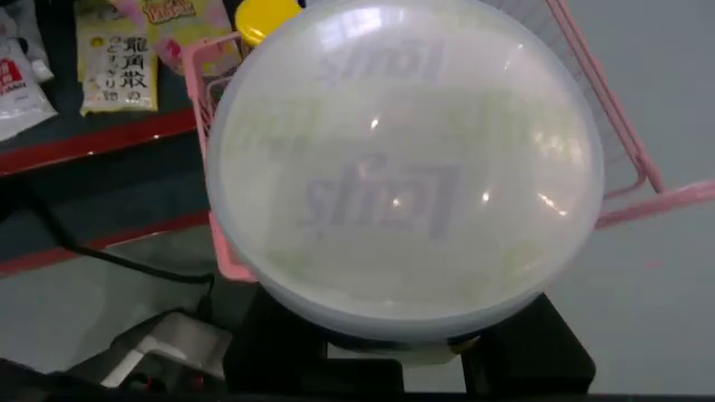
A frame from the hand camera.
Find the distance between the spot at (106,243) and the camera.
[A] 2178 mm
[B] 1033 mm

B

Estimate the camera's range to the spot at (75,120).
[A] 2668 mm
[B] 1338 mm
[C] 671 mm
[D] 337 mm

C

Range to the spot at (131,180)?
[A] 1949 mm
[B] 1042 mm
[C] 557 mm

B

Using depth, how far is the spot at (191,328) from the spot at (75,120)?
[A] 488 mm
[B] 826 mm
[C] 289 mm

A

Please tell me the depth of the spot at (20,27) as seen from the camera.
[A] 1744 mm
[B] 414 mm
[C] 1080 mm
[D] 669 mm

D

How far off is the spot at (158,202) from the spot at (131,180)?
[A] 103 mm
[B] 444 mm
[C] 167 mm
[D] 273 mm

A

How far back from the lens is the spot at (158,202)?
[A] 2046 mm
[B] 1034 mm

B

Would you say the spot at (125,231) is behind the spot at (191,328), depth-wise, from the camera's view?
[A] No
[B] Yes

B

